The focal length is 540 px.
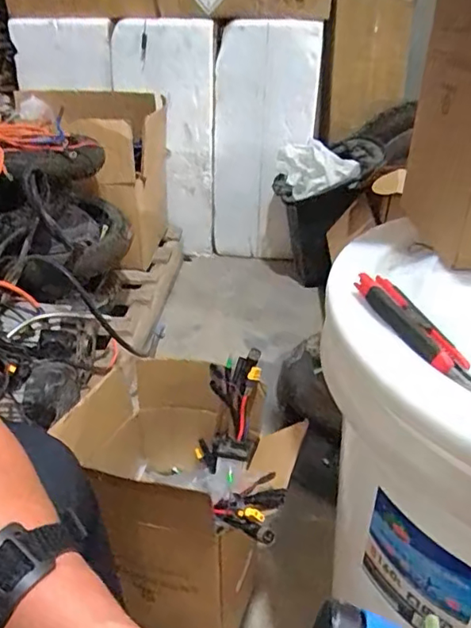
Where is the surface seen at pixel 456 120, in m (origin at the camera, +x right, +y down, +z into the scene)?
(0.294, -0.258, 0.743)

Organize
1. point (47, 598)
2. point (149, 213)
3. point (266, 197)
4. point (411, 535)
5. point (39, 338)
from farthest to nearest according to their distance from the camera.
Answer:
point (266, 197) > point (149, 213) > point (39, 338) > point (411, 535) > point (47, 598)

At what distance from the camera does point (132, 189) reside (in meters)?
1.330

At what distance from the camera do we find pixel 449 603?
0.467 metres

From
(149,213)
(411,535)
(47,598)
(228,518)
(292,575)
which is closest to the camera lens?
(47,598)

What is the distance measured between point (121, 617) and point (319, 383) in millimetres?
902

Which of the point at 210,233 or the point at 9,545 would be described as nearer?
the point at 9,545

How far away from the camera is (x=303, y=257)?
63.56 inches

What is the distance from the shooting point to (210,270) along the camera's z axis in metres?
1.722

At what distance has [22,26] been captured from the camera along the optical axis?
4.732 feet

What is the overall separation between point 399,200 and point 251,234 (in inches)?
23.75

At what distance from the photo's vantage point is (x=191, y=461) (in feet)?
2.506

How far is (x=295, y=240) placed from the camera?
1583 millimetres

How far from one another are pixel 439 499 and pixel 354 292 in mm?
193

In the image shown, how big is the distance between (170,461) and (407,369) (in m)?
0.454

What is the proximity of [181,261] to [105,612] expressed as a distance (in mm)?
1492

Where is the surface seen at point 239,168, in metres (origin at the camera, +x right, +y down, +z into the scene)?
(0.011, -0.420, 1.581)

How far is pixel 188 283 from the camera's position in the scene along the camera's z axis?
1600 mm

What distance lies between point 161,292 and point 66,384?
2.056 ft

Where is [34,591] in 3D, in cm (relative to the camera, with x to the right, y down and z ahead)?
(-10.8, 14.9, 28.2)

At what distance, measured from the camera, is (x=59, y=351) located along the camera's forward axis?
0.933 metres

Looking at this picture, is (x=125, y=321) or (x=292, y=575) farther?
(x=125, y=321)

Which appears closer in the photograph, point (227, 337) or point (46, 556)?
point (46, 556)
